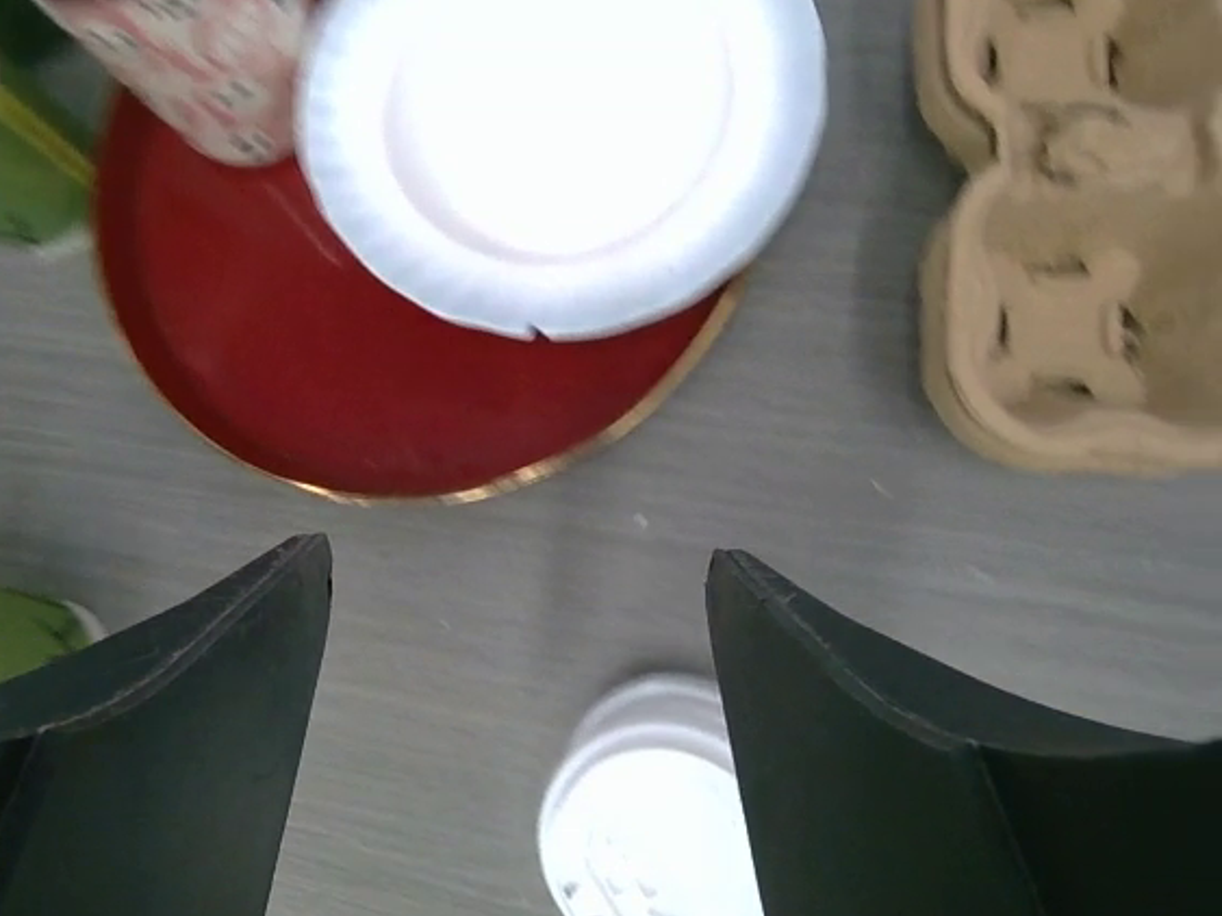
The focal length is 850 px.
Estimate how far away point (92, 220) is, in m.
0.379
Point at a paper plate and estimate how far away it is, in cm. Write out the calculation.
Pixel: (554, 140)
Endpoints: (298, 143), (817, 143)
Size in pixels = 817 - 298 = 519 px
Real size ~ 20.4 cm
Distance from the camera = focal length * real size / size in pixels = 850 * 20.4 / 519 = 33.4 cm
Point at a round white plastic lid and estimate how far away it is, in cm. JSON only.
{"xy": [641, 834], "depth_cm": 28.3}
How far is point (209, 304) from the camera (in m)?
0.387
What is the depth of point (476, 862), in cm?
33.8
